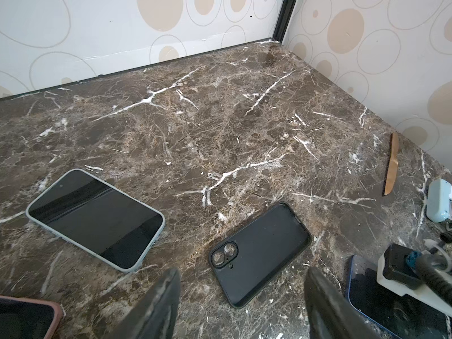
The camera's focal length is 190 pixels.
Which way to the black phone case @ x=269, y=243 from the tool tip, left or right?
right

Which way to the pink-edged phone @ x=32, y=314 from the tool tip, left or right?
left

camera view, up or down, to get the fingers pointed at the pink-edged phone @ x=32, y=314
down

how much further forward from the fingertips to the pink-edged phone @ x=32, y=314
Report lengths in millimeters. Just the number.
46

What's the camera depth reading for the black phone case @ x=269, y=243 (millimeters)? Just the number.
278

